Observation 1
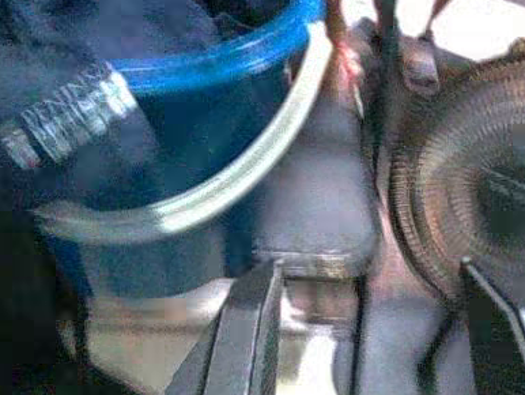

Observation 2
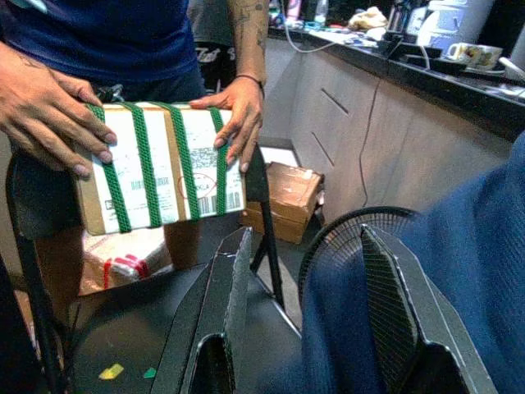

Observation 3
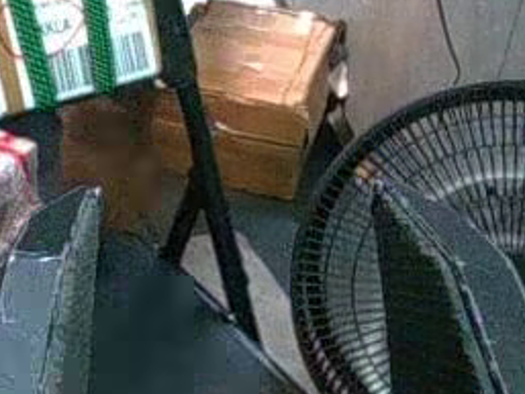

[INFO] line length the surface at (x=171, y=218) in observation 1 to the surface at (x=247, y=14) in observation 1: 167 millimeters
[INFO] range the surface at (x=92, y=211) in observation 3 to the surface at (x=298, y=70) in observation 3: 1236 millimeters
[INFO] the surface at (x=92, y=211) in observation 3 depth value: 101 millimeters
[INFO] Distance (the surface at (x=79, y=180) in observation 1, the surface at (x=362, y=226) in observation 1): 395 millimeters
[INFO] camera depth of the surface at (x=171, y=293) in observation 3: 714 millimeters
